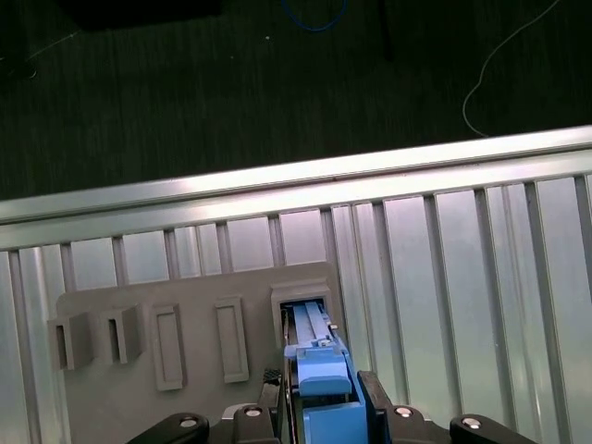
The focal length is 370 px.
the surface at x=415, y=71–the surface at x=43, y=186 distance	46.5 inches
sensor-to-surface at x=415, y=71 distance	43.9 inches
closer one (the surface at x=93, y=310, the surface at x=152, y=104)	The surface at x=93, y=310
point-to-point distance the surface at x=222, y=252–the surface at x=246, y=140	34.2 inches
